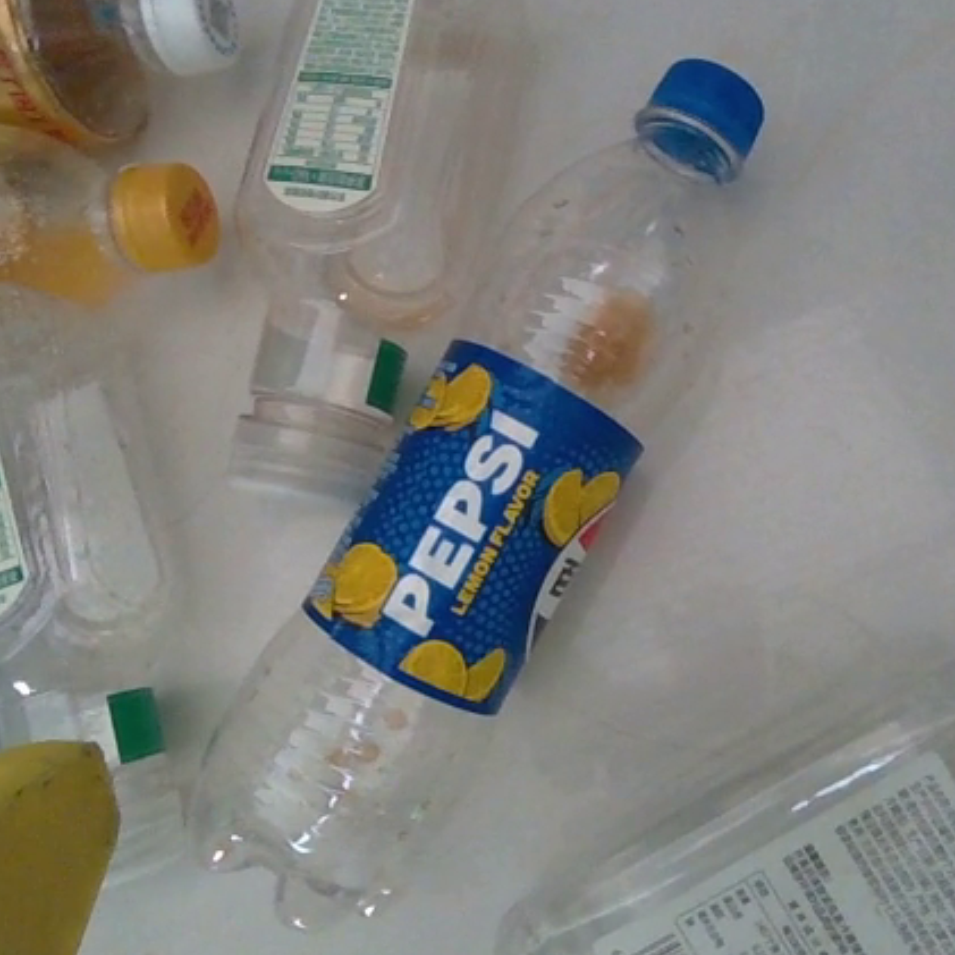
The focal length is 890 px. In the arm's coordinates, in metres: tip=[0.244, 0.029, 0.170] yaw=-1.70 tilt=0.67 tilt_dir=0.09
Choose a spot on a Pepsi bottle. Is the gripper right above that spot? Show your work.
Pepsi bottle: at (477, 518)
Spot straight below the gripper: (645, 699)
Gap right in the image ~ -0.034 m
Gap up in the image ~ 0.043 m
Image right, in the arm's axes = (cos(yaw), sin(yaw)) = (cos(-1.70), sin(-1.70)) = (-0.129, -0.992)
Image up, in the arm's axes = (-sin(yaw), cos(yaw)) = (0.992, -0.129)
Move = gap right * image right + gap up * image up = -0.034 * (-0.129, -0.992) + 0.043 * (0.992, -0.129) = (0.047, 0.028) m
Target = tip + move = (0.244, 0.029) + (0.047, 0.028) = (0.291, 0.057) m
Distance to move = sqrt(0.047**2 + 0.028**2) = 0.055 m
Lined up (within 0.02 m)? 0.055 >= 0.02, so no
